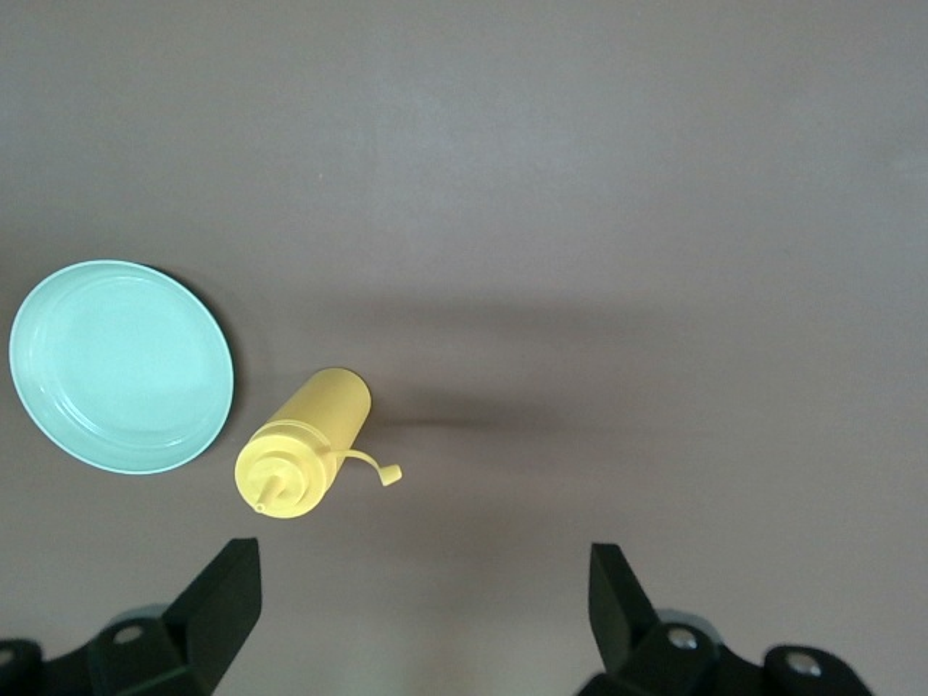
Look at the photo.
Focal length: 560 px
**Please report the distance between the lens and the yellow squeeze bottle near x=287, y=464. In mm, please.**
359 millimeters

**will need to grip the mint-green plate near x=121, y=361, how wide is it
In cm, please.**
19.5 centimeters

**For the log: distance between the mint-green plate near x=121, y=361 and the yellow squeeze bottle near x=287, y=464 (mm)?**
268 millimeters

